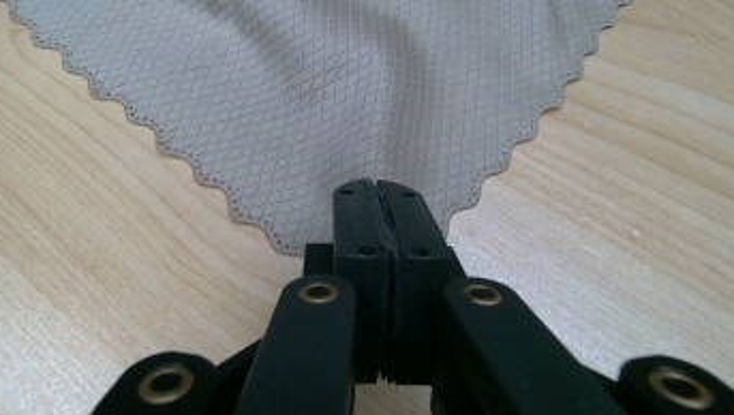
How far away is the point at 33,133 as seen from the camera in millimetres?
119

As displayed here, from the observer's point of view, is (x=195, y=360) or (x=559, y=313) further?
(x=559, y=313)

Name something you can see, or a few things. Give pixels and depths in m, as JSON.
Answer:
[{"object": "cloth", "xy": [332, 67], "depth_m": 0.137}]

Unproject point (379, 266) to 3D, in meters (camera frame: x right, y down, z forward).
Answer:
(0.002, 0.010, 0.077)

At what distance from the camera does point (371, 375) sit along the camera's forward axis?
81 millimetres

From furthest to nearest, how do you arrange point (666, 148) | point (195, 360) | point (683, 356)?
point (666, 148), point (683, 356), point (195, 360)

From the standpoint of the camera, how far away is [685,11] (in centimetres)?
15.9

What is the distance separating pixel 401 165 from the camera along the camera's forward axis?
0.410 feet

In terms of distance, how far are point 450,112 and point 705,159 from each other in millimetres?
71

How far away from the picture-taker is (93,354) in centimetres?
9.8

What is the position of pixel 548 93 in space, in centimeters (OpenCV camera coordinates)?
(5.3, -3.4, 13.9)

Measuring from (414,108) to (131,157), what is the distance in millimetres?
78

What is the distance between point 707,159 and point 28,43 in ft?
0.651

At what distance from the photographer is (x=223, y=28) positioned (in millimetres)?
140

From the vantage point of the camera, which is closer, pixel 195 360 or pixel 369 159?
pixel 195 360

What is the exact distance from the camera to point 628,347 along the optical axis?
110mm

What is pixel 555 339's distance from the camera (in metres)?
0.063
